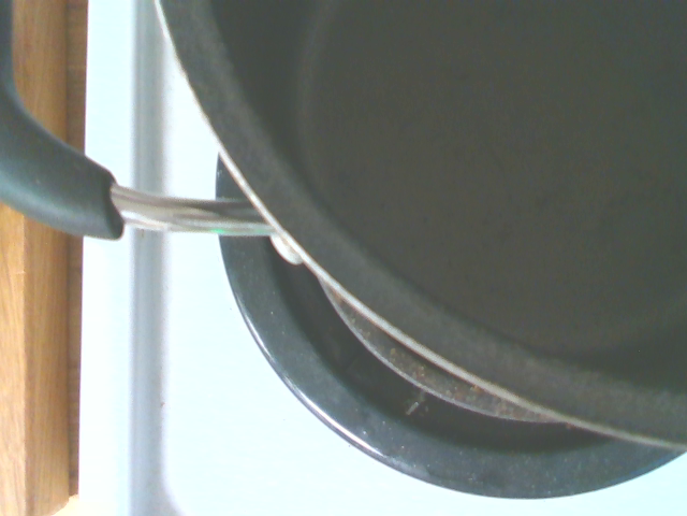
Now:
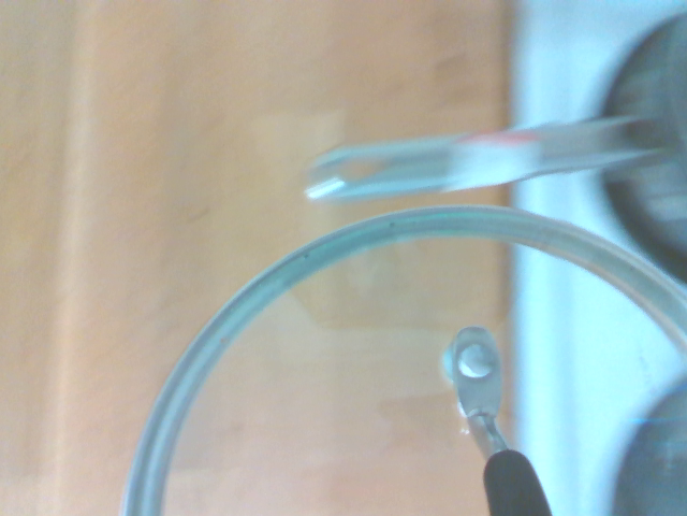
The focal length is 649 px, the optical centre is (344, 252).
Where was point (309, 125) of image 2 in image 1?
out of view
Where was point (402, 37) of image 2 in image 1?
out of view
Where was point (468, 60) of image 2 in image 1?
out of view
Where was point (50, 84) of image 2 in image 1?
out of view
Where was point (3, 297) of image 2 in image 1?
out of view
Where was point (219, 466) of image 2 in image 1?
out of view
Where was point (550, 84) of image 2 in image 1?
out of view
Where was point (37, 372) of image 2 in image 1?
out of view
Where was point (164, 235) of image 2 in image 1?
out of view
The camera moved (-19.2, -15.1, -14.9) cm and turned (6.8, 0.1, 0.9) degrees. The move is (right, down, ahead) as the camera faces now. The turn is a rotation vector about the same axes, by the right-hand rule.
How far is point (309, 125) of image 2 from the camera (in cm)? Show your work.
In image 1: out of view, so can't triangulate
Estimated depth: about 39.2 cm
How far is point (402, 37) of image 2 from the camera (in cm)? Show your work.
In image 1: out of view, so can't triangulate
Estimated depth: about 40.0 cm
